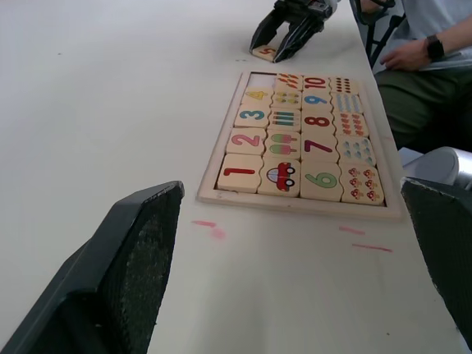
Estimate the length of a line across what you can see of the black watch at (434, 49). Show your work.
Physical size ≈ 7.0 cm
Opposite edges: (432, 35), (437, 60)
Size in pixels = √((437 − 432)² + (60 − 35)²) = 25 px
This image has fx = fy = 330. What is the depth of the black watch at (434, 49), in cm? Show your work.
Depth = focal length × physical size / size in pixels = 330 × 7.0 / 25 = 92.4 cm
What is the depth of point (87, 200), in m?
0.205
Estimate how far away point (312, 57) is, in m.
0.406
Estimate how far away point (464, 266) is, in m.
0.072
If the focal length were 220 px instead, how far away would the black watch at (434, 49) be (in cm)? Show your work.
Depth = focal length × physical size / size in pixels = 220 × 7.0 / 25 = 61.6 cm
